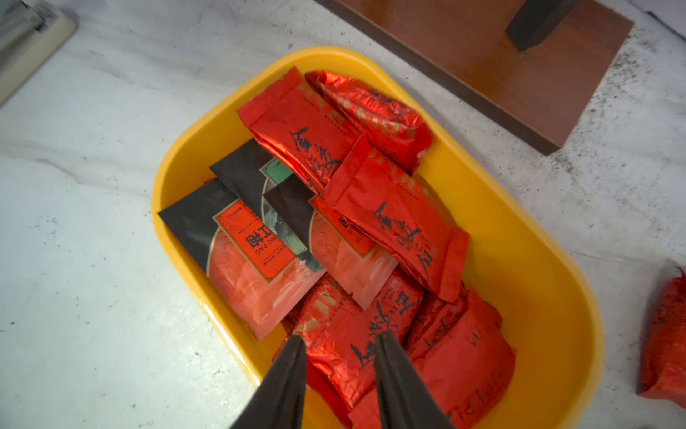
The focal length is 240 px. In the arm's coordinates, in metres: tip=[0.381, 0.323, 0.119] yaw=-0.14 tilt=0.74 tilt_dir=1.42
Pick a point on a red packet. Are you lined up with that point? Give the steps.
Red packet: pixel (337, 328)
Where the gripper would land if lowered vertically: (339, 327)
Gap right in the image ≈ -0.002 m
Gap up in the image ≈ 0.000 m
Image right, in the arm's axes = (cos(yaw), sin(yaw)) = (cos(-0.14), sin(-0.14)) = (0.990, -0.140)
Image up, in the arm's axes = (-sin(yaw), cos(yaw)) = (0.140, 0.990)
Move = gap right × image right + gap up × image up = -0.002 × (0.990, -0.140) + 0.000 × (0.140, 0.990) = (-0.002, 0.000) m
Goal = tip + move = (0.381, 0.323) + (-0.002, 0.000) = (0.379, 0.323) m
Length of the move = √((-0.002)² + 0.000²) = 0.002 m
Lined up (within 0.02 m)? 0.002 < 0.02, so yes
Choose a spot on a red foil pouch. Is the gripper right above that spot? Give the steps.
Red foil pouch: pixel (394, 126)
Where the gripper would land if lowered vertically: (339, 327)
Gap right in the image ≈ 0.032 m
Gap up in the image ≈ 0.108 m
Image right, in the arm's axes = (cos(yaw), sin(yaw)) = (cos(-0.14), sin(-0.14)) = (0.990, -0.140)
Image up, in the arm's axes = (-sin(yaw), cos(yaw)) = (0.140, 0.990)
Move = gap right × image right + gap up × image up = 0.032 × (0.990, -0.140) + 0.108 × (0.140, 0.990) = (0.047, 0.102) m
Goal = tip + move = (0.381, 0.323) + (0.047, 0.102) = (0.428, 0.425) m
Length of the move = √(0.047² + 0.102²) = 0.112 m
Lined up (within 0.02 m)? 0.112 ≥ 0.02, so no
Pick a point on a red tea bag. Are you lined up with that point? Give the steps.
Red tea bag: pixel (298, 127)
Where the gripper would land if lowered vertically: (339, 327)
Gap right in the image ≈ -0.026 m
Gap up in the image ≈ 0.108 m
Image right, in the arm's axes = (cos(yaw), sin(yaw)) = (cos(-0.14), sin(-0.14)) = (0.990, -0.140)
Image up, in the arm's axes = (-sin(yaw), cos(yaw)) = (0.140, 0.990)
Move = gap right × image right + gap up × image up = -0.026 × (0.990, -0.140) + 0.108 × (0.140, 0.990) = (-0.011, 0.111) m
Goal = tip + move = (0.381, 0.323) + (-0.011, 0.111) = (0.370, 0.434) m
Length of the move = √((-0.011)² + 0.111²) = 0.112 m
Lined up (within 0.02 m)? 0.112 ≥ 0.02, so no
